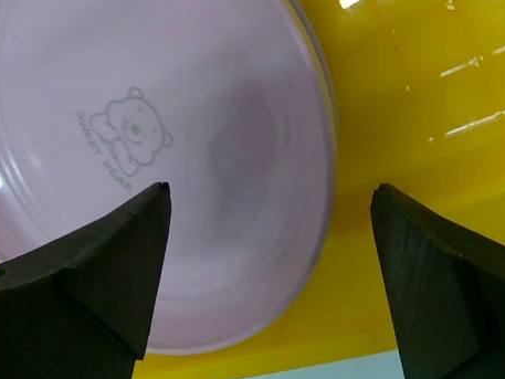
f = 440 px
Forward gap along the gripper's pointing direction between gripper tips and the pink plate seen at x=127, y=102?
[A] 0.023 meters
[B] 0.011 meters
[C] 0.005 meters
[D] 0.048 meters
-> D
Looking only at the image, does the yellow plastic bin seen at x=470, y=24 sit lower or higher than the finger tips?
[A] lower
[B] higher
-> B
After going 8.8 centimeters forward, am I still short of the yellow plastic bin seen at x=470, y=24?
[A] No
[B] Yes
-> A
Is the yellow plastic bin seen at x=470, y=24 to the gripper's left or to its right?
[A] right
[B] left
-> A
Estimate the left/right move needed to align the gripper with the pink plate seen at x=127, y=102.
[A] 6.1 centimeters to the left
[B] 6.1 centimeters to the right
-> A
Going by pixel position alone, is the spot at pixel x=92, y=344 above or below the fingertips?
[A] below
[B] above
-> A
